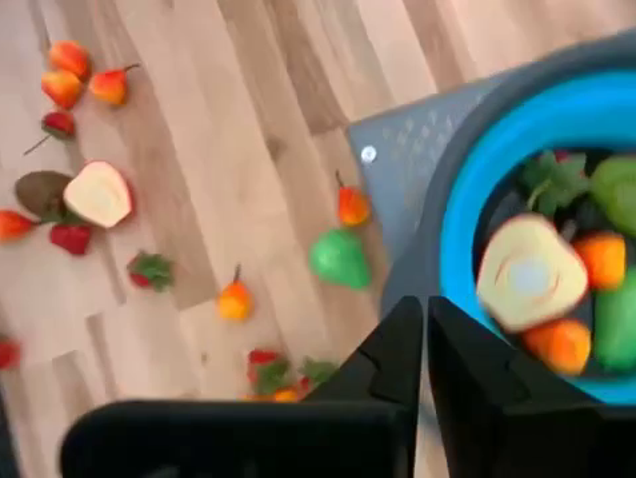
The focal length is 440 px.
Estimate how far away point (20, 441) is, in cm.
40.8
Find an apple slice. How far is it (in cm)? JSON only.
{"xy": [96, 195], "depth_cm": 39.9}
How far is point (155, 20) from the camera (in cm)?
44.4
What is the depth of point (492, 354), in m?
0.073
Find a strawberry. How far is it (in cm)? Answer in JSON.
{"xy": [70, 236], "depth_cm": 40.1}
